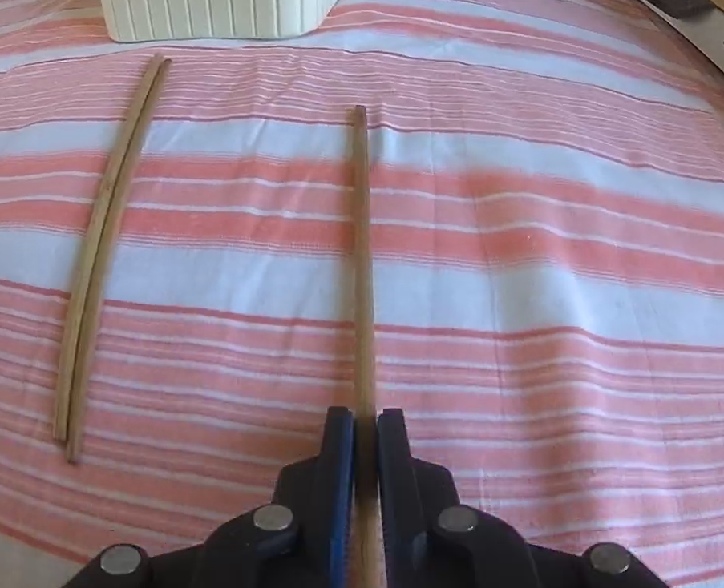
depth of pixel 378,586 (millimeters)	102
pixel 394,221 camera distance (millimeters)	179
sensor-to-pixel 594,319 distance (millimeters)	154
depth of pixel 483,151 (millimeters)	209
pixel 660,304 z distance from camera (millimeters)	160
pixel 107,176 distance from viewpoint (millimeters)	186
